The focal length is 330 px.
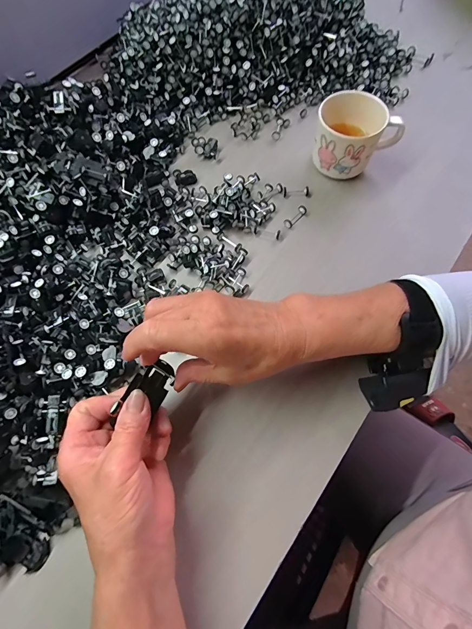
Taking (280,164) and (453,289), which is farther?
(280,164)

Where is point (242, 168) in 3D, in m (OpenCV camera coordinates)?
(0.008, -0.186, 0.423)

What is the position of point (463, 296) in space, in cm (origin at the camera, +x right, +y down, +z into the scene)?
(18.1, -1.4, 26.5)

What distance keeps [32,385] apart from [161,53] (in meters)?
0.42

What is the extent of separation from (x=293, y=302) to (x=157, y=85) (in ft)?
1.21

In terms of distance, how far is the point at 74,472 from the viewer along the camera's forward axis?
0.23 meters

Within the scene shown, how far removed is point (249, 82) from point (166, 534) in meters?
0.51

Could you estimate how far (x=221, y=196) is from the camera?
36.9 centimetres

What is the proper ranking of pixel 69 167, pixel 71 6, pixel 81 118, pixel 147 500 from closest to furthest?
pixel 147 500 → pixel 69 167 → pixel 81 118 → pixel 71 6

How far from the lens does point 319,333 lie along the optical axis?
0.834 feet

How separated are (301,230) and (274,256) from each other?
1.89 inches

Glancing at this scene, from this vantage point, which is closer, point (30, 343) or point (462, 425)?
point (30, 343)

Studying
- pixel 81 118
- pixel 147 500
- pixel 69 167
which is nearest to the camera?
pixel 147 500

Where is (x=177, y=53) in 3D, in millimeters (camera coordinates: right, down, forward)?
(-74, -331, 420)

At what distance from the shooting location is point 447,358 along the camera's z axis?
0.28 metres

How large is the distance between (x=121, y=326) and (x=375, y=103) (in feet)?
1.18

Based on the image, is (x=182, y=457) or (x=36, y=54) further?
(x=36, y=54)

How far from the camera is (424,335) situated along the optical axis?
262mm

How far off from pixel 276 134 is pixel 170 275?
0.786ft

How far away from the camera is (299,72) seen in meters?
0.45

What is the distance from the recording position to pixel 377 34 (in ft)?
1.45

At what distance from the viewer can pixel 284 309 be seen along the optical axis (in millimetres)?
262

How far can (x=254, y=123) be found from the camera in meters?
0.44
